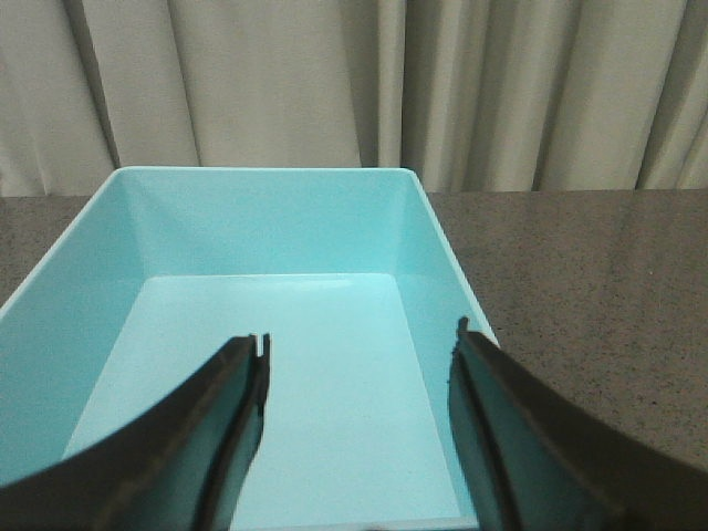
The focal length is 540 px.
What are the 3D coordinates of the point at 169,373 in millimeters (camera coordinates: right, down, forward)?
(-127, 91, 375)

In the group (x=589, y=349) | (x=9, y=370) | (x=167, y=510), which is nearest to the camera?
(x=167, y=510)

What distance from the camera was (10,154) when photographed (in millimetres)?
592

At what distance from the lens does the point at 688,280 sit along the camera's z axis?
512 mm

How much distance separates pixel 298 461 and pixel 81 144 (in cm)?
43.9

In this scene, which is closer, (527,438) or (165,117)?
(527,438)

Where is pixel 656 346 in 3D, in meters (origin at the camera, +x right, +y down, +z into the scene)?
(0.234, 0.082, 0.424)

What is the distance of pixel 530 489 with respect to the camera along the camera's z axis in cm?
7.8

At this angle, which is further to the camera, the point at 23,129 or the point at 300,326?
the point at 23,129

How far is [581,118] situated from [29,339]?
622 mm

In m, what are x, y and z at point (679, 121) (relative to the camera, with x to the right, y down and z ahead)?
(0.392, -0.145, 0.661)

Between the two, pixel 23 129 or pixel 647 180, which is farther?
pixel 647 180

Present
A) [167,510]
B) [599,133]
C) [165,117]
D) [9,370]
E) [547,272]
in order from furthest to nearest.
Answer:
[599,133], [165,117], [547,272], [9,370], [167,510]

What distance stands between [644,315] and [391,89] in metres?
0.344

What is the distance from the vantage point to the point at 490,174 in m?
0.699

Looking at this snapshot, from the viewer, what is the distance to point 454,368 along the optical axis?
11.7 cm

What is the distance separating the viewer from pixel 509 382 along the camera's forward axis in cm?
9.1

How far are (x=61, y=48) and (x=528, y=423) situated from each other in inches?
23.33

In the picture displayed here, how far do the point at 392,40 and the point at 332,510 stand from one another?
46.4 centimetres

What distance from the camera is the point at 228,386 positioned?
0.306 ft

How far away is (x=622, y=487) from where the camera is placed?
0.063 metres

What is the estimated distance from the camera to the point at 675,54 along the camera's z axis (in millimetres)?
645

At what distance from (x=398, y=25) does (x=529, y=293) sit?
30.9 cm
